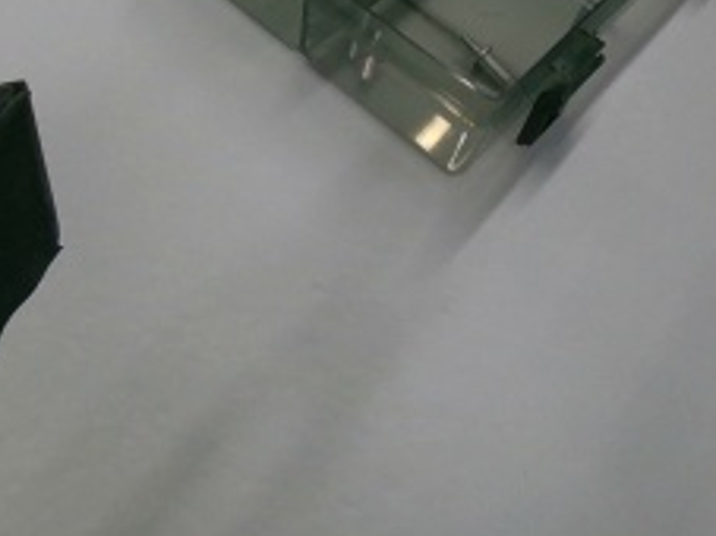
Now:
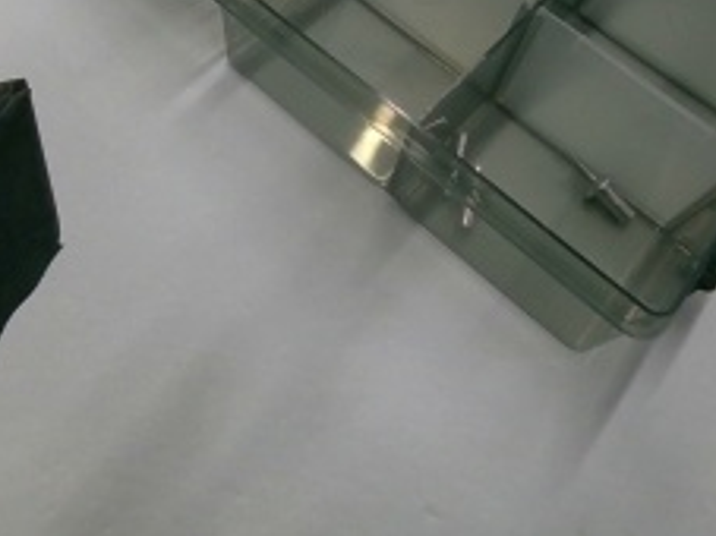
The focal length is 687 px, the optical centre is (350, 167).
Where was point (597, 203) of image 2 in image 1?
[481, 72]
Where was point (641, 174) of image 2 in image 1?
[514, 42]
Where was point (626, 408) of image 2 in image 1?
[493, 222]
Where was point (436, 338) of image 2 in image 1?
[335, 164]
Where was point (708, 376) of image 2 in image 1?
[566, 204]
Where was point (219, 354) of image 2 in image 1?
[151, 166]
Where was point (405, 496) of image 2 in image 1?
[298, 274]
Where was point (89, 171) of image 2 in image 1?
[54, 32]
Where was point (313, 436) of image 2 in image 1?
[225, 228]
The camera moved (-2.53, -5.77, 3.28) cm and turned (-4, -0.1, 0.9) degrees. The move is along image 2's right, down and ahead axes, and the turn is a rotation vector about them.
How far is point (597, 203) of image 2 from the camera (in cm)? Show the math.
Match in image 1: (481, 72)
Lens distortion: small
With the camera's turn undone = (481, 72) rotated by (4, 0.1, -0.9) degrees = (482, 20)
Disparity in y = 20 − 203 = -183 px
Pixels from centre = 20 − 167 = -147 px
Depth = (focal length × move down − pixels from centre × move ahead) ÷ disparity = (687 × (-5.77) − (-147) × 3.28) ÷ (-183) = (-3963.99 − (-482.16)) ÷ (-183) = -3481.83 ÷ (-183) = 19.0 cm
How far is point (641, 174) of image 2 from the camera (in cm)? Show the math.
Match in image 1: (514, 42)
Lens distortion: small
With the camera's turn undone = (514, 42) rotated by (4, 0.1, -0.9) degrees = (515, -11)
Disparity in y = -11 − 174 = -185 px
Pixels from centre = -11 − 167 = -178 px
Depth = (focal length × move down − pixels from centre × move ahead) ÷ disparity = (687 × (-5.77) − (-178) × 3.28) ÷ (-185) = (-3963.99 − (-583.84)) ÷ (-185) = -3380.15 ÷ (-185) = 18.3 cm
